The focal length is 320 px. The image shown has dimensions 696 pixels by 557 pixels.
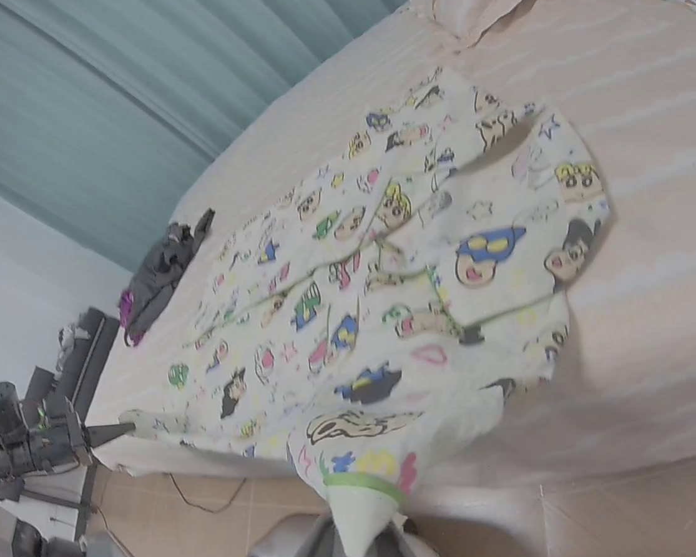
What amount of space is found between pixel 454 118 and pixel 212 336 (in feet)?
1.428

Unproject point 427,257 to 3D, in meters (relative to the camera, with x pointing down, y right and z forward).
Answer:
(-0.018, 0.065, 0.261)

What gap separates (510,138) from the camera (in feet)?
0.971

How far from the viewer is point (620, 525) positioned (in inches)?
12.18

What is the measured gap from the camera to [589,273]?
0.189m

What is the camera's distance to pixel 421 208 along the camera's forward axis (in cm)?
32.2

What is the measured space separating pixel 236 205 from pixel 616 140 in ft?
2.577

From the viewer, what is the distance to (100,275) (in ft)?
7.969

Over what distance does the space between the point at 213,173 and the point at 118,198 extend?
3.846 ft

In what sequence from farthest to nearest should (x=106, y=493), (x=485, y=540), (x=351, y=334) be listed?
(x=106, y=493)
(x=485, y=540)
(x=351, y=334)

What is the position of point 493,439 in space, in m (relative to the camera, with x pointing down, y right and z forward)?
(0.122, 0.116, 0.219)

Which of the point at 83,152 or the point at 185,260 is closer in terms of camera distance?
the point at 185,260

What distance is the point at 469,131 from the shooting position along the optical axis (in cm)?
30.8

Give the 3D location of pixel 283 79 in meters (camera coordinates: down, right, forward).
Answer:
(-1.045, -0.328, 1.583)

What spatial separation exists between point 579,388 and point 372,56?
3.058 feet

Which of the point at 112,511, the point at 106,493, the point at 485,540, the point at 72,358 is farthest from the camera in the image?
the point at 72,358

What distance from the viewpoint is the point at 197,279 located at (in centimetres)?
70.9

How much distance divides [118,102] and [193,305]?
1.761m

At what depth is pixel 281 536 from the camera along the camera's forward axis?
0.406 metres

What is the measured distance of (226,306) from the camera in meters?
0.499

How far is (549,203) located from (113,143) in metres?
2.374

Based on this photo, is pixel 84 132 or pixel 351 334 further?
pixel 84 132

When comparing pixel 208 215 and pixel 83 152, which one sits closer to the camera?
pixel 208 215
